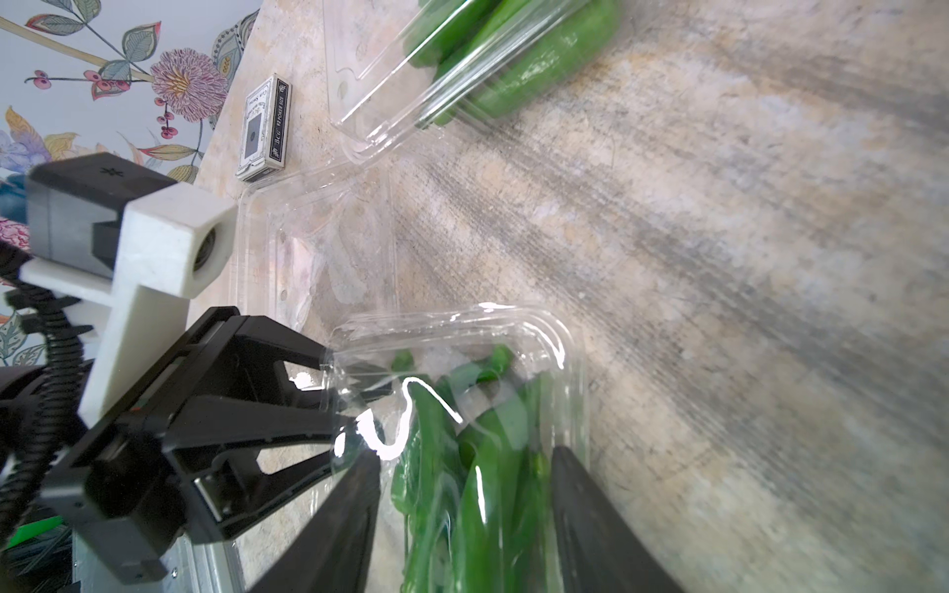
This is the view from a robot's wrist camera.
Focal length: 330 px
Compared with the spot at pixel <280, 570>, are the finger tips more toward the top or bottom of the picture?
top
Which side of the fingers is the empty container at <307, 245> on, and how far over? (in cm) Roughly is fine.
14 centimeters to the left
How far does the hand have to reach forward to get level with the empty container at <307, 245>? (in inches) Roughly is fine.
about 8 inches
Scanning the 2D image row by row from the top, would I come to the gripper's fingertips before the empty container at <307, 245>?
no
